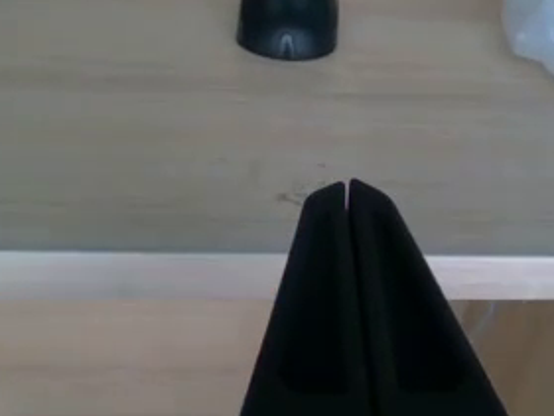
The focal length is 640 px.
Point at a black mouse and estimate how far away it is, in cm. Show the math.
Pixel: (286, 30)
Edges: (241, 12), (338, 12)
Apparent size = 338 − 241 = 97 px
Real size ≈ 5.0 cm
Distance = focal length × real size / apparent size = 640 × 5.0 / 97 = 33.0 cm
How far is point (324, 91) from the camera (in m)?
0.305
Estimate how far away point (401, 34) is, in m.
0.359
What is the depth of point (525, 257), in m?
0.220
